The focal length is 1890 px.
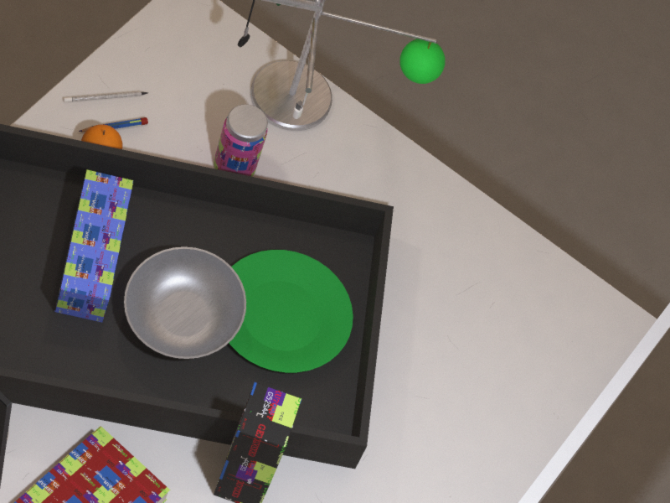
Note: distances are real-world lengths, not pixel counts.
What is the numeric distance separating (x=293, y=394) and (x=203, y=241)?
27.6 cm

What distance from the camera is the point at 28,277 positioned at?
2.704 meters

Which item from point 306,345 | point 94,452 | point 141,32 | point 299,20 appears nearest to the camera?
point 94,452

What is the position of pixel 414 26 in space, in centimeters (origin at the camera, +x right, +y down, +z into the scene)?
(17.0, -47.7, 400.7)

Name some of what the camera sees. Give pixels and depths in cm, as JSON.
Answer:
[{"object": "bowl", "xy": [185, 303], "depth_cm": 271.3}]

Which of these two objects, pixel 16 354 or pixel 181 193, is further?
pixel 181 193

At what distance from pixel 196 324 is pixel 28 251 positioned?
10.52 inches

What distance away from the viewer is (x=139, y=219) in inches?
109.93

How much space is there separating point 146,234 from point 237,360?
24.0 centimetres

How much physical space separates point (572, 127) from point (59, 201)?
1.494m

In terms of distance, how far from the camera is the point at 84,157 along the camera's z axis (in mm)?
2769

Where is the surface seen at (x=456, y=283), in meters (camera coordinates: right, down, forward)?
(0.184, 0.049, 2.853)

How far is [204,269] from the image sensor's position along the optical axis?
2721mm

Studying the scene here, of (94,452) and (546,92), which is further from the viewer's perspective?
(546,92)

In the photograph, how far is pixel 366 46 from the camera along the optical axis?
155.57 inches

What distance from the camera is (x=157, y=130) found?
2.884 meters

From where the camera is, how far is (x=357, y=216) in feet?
9.260

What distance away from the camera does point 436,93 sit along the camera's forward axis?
3.926m
